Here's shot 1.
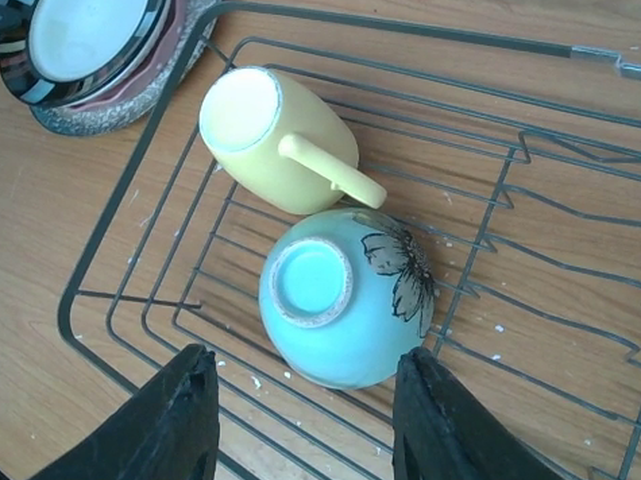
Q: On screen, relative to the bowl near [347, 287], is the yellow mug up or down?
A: up
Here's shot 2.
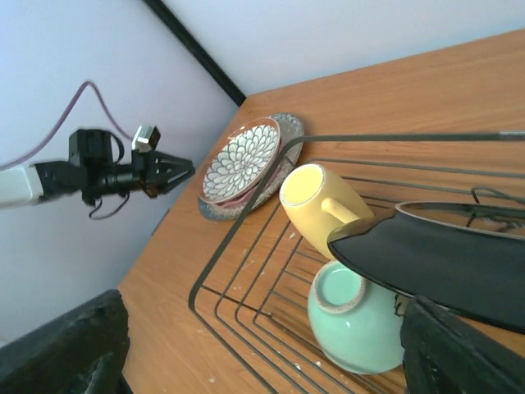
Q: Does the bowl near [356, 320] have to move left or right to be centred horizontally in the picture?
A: left
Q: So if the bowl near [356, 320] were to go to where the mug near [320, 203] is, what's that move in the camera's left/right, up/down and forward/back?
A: 0.9 inches to the left, then 3.9 inches up, then 1.9 inches forward
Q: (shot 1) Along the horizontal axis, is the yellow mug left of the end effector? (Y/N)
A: Y
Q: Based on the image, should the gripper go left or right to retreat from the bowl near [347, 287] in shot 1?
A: left
